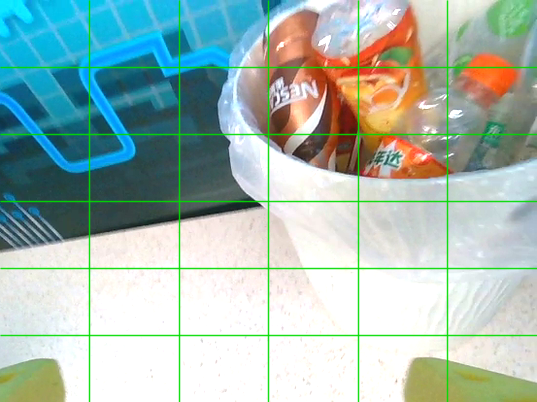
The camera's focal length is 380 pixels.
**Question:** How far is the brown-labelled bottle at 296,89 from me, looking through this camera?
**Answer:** Around 0.284 m.

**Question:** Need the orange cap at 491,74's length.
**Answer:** Around 0.029 m, longest side.

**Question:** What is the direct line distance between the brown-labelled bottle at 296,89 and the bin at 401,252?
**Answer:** Around 0.142 m.

